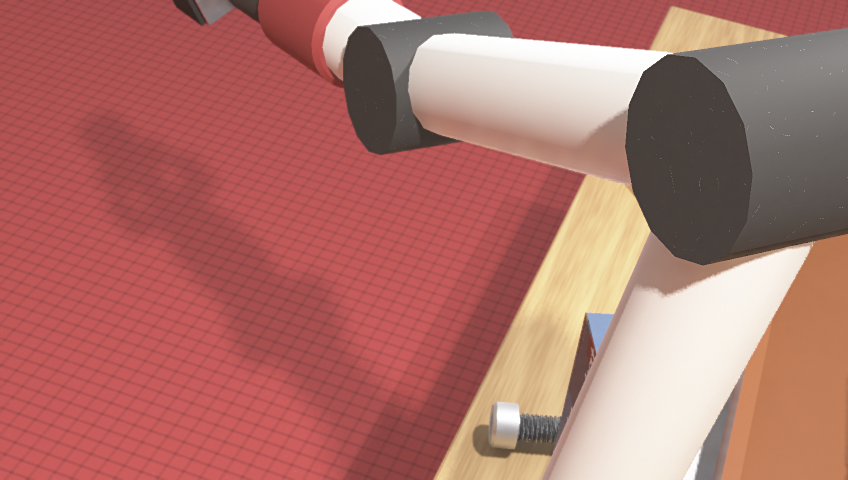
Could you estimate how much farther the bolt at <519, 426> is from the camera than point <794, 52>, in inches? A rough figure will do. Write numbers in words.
Twenty-one inches.
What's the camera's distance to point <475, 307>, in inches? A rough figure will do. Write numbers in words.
Eighty-seven inches.
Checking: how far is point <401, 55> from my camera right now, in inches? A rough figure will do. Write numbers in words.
Thirty inches.
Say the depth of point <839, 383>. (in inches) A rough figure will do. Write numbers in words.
Forty-four inches.
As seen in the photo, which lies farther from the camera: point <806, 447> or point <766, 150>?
Point <806, 447>.
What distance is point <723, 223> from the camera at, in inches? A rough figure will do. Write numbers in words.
Eighteen inches.
